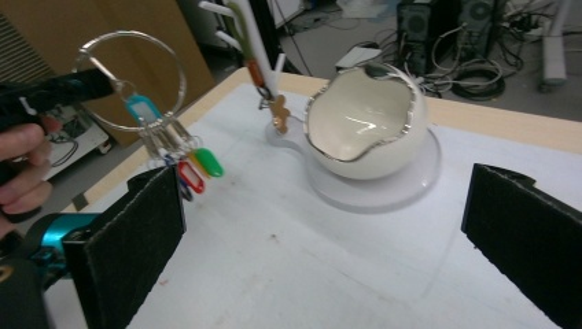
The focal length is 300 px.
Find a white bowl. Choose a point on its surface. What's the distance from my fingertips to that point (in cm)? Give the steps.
Where the fingertips would meet: at (314, 181), depth ≈ 11.2 cm
White bowl: at (367, 117), depth ≈ 38.2 cm
Forward = object depth - fingertip depth = 38.2 - 11.2 = 27.0 cm
Right of the fingertips ≈ 8.9 cm
Down from the fingertips ≈ -6.6 cm
Straight-line distance = √(forward² + right² + down²) = √(27.0² + 8.9² + (-6.6)²) = 29.2 cm
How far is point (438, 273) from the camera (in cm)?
27.4
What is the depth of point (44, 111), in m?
0.228
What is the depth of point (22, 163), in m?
0.237
